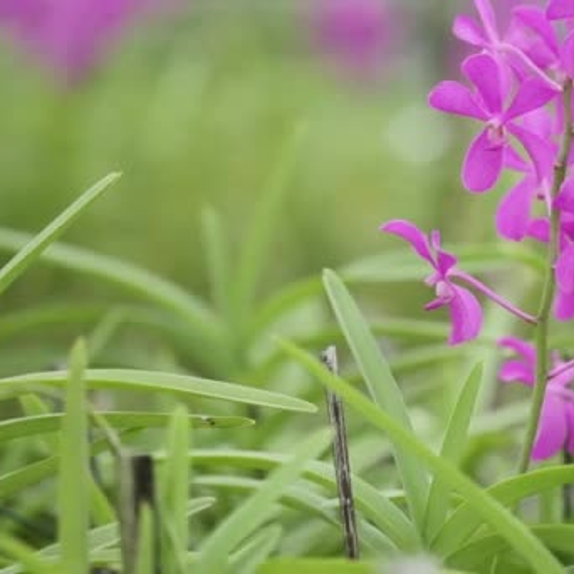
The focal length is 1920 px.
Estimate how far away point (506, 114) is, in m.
0.835
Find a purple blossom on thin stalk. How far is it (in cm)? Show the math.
Location: (447, 284)
Edge pixels: (396, 220), (482, 324)
Apparent size = √((482 - 396)² + (324 - 220)²) = 135 px
Physical size ≈ 6.0 cm
Depth = focal length · physical size / apparent size = 1920 · 6.0 / 135 = 85.3 cm
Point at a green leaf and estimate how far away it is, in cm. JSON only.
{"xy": [549, 482], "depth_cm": 84.7}
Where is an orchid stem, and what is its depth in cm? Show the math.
Location: (549, 289)
Edge pixels: (522, 470), (569, 81)
Apparent size = √((569 - 522)² + (470 - 81)²) = 392 px
Physical size ≈ 17.4 cm
Depth = focal length · physical size / apparent size = 1920 · 17.4 / 392 = 85.2 cm
